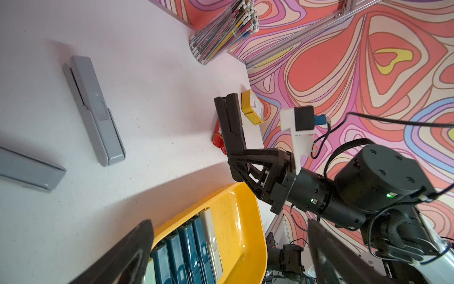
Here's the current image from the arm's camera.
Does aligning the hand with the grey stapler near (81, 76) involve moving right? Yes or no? no
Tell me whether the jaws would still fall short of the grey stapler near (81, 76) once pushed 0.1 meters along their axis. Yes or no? yes
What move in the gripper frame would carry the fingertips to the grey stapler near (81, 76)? left 0.193 meters, up 0.063 meters, forward 0.159 meters
